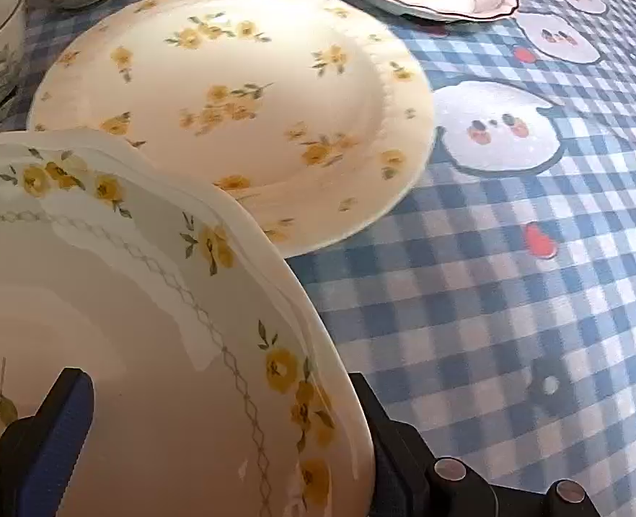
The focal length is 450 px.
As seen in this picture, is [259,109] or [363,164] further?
[259,109]

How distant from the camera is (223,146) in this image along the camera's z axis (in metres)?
0.215

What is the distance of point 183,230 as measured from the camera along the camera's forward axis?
0.108 metres

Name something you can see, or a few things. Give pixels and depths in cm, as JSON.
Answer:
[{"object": "yellow-flowered plate", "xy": [236, 96], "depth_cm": 23.3}]

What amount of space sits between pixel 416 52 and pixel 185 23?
15.6 centimetres

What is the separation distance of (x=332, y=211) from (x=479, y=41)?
0.239m

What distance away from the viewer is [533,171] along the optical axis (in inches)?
9.64

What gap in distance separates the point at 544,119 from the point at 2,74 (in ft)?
1.112

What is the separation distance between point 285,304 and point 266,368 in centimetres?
1.7

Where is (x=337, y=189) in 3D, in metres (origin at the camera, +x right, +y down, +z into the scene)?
(0.008, -0.027, 0.177)

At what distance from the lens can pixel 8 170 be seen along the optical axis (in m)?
0.110

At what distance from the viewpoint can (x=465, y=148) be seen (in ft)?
0.802

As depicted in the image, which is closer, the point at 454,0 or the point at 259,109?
the point at 259,109

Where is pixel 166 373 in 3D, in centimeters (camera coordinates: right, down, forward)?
(-4.0, 3.1, 11.2)

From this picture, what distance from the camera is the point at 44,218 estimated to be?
11.6 cm

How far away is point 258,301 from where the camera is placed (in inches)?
4.01

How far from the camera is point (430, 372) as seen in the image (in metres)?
0.183

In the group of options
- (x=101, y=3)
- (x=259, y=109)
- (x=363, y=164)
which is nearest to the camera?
(x=363, y=164)
